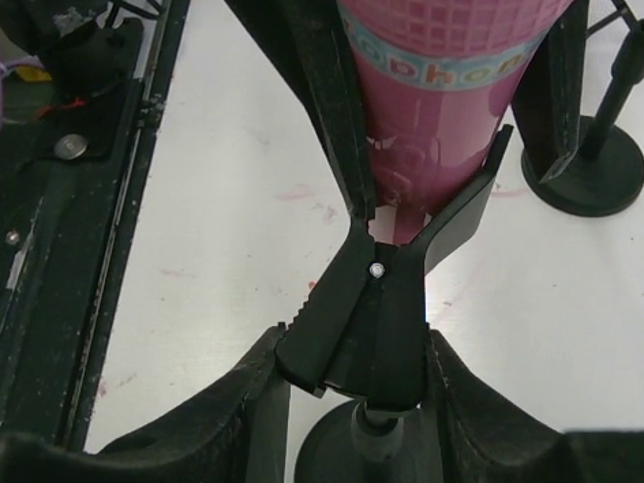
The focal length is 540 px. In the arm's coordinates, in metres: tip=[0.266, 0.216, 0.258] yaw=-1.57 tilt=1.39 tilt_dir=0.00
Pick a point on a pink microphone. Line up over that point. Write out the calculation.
Pink microphone: pixel (448, 19)
Spot straight below the gripper: (358, 342)
Error right in the picture ≈ 0.013 m
Error up in the picture ≈ 0.005 m
Picture right, in the arm's axes = (cos(yaw), sin(yaw)) = (cos(-1.57), sin(-1.57)) = (0.001, -1.000)
Picture up, in the arm's axes = (-sin(yaw), cos(yaw)) = (1.000, 0.001)
Move = error right × picture right + error up × picture up = 0.013 × (0.001, -1.000) + 0.005 × (1.000, 0.001) = (0.005, -0.013) m
New position = tip + move = (0.266, 0.216) + (0.005, -0.013) = (0.271, 0.203) m
Distance to move = √(0.005² + (-0.013)²) = 0.014 m
Lined up to begin with (within 0.02 m)? 0.014 < 0.02, so yes
